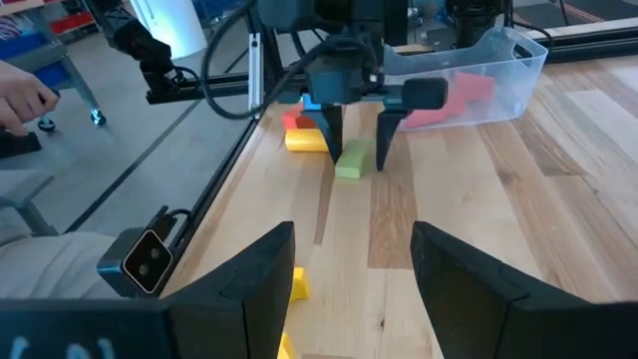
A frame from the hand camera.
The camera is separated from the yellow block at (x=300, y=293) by 10 inches.
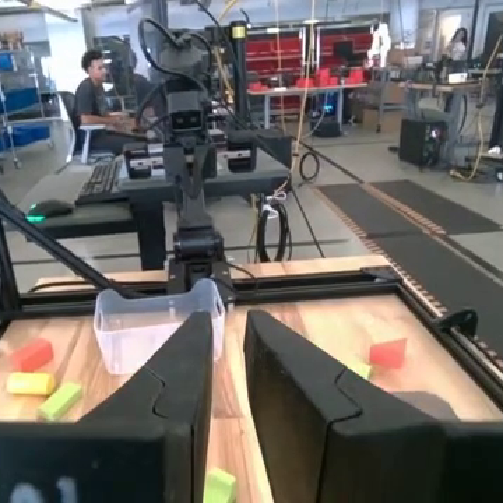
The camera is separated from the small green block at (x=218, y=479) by 18 inches.
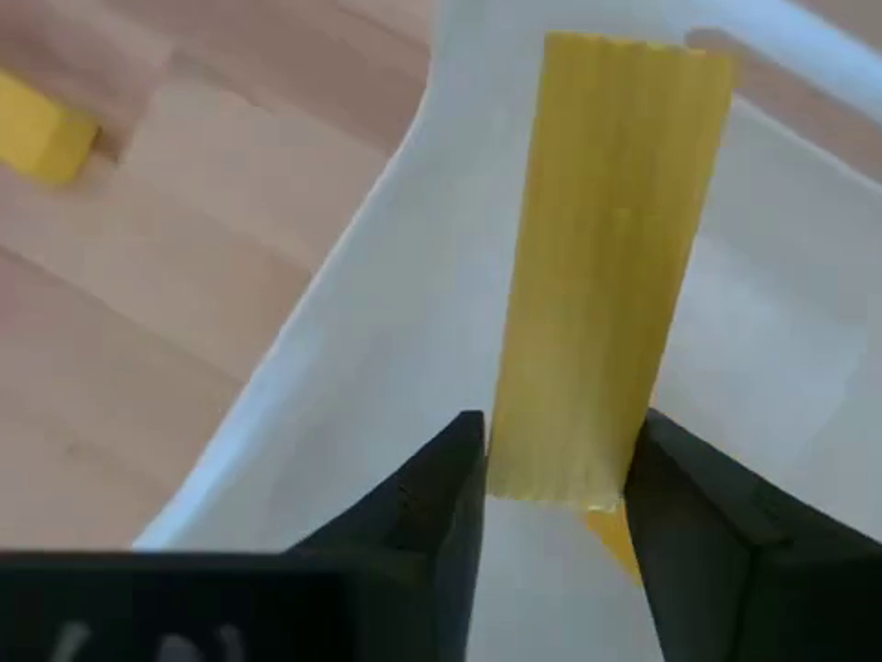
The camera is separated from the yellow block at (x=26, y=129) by 7 inches.
